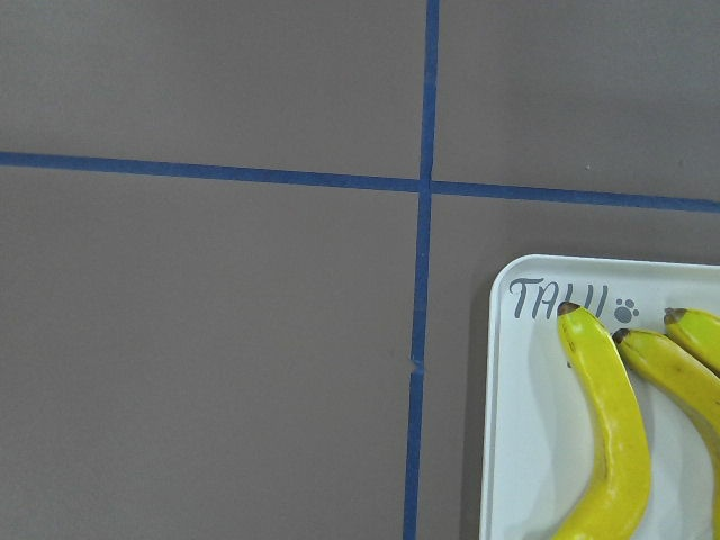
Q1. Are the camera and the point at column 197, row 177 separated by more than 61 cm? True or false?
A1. False.

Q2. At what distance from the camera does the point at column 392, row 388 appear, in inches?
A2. About 15.2 in.

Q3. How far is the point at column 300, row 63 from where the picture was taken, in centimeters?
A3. About 39.1 cm.

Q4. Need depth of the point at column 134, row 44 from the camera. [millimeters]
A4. About 381 mm.

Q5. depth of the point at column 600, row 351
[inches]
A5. About 14.6 in.

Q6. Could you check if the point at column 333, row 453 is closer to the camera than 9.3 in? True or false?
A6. False.

